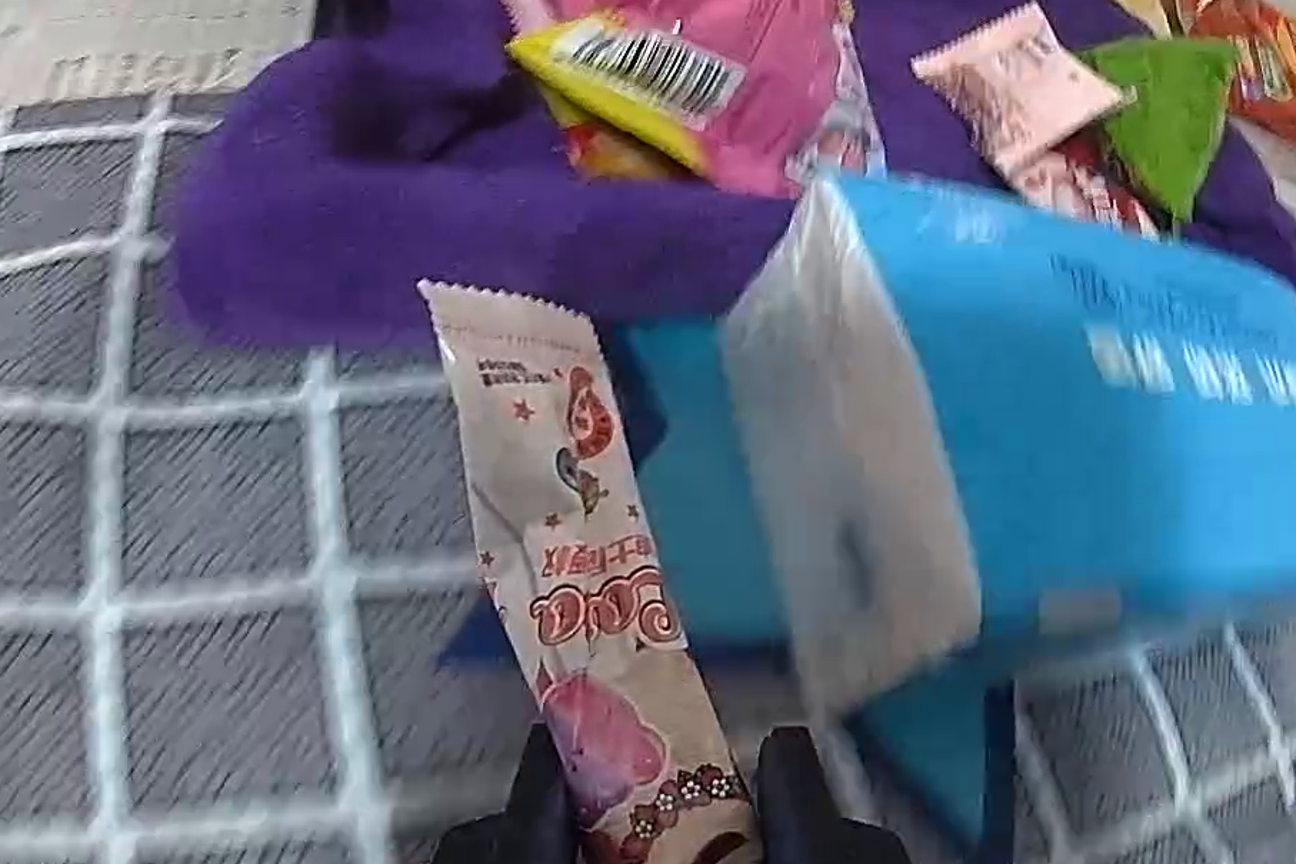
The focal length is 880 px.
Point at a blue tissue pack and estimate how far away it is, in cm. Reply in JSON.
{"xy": [1082, 451], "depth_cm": 12.5}
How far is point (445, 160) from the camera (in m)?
0.184
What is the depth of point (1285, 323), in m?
0.169
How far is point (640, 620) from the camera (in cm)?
11.7
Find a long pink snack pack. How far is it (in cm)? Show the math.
Pixel: (567, 509)
Edges: (537, 704), (692, 659)
Size in the image = sqrt((692 - 537)^2 + (704 - 659)^2) = 161 px
Actual size: about 2.1 cm
Depth = focal length * actual size / size in the image = 880 * 2.1 / 161 = 11.5 cm
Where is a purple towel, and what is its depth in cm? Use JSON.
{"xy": [339, 194], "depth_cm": 13.5}
